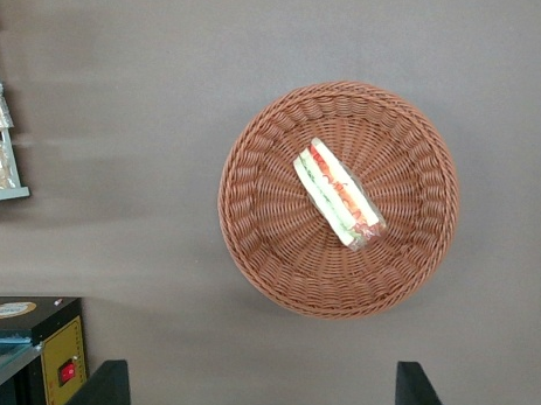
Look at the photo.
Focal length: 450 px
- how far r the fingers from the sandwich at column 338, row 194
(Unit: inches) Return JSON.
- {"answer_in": 14.3}
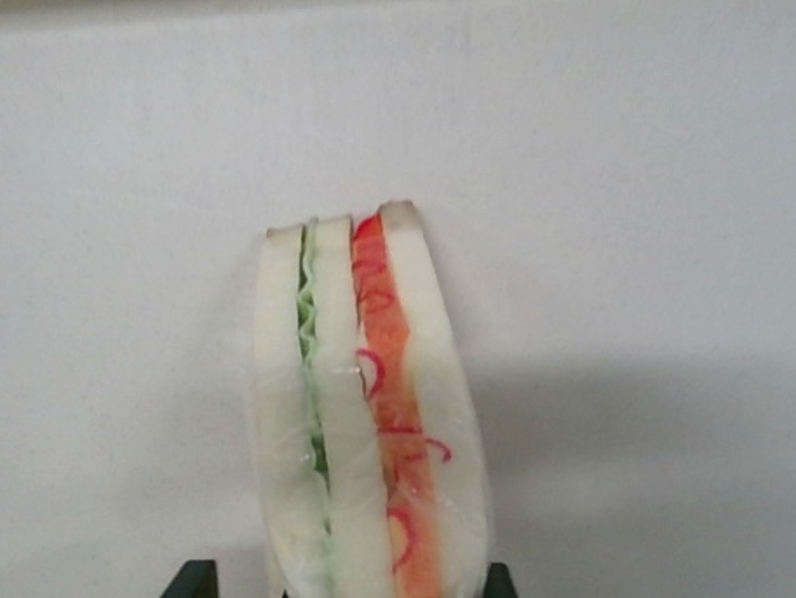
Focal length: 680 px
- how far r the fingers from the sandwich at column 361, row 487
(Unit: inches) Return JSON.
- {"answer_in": 1.4}
